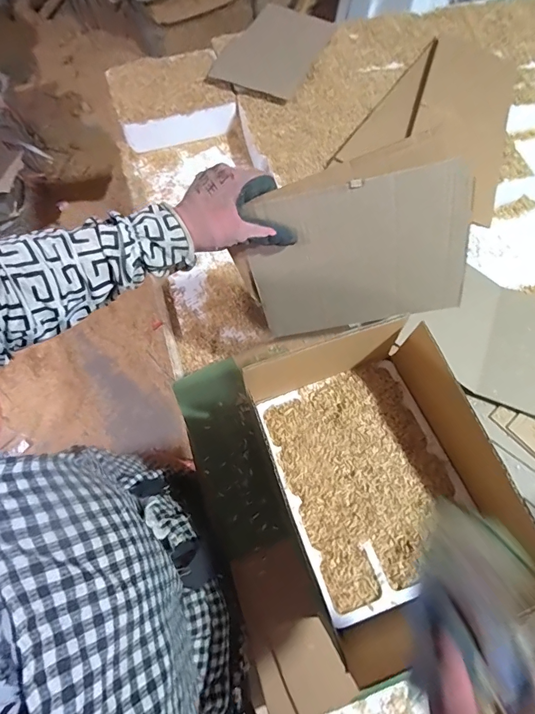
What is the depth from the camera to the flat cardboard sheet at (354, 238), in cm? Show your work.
Opposite edges: (234, 255), (471, 216)
Physical span across the view ≈ 27.4 cm
Span in the image = sqrt((471 - 234)^2 + (255 - 216)^2) = 240 px
Focal length ≈ 410 px
Depth = focal length * physical span / span in the image = 410 * 27.4 / 240 = 46.8 cm
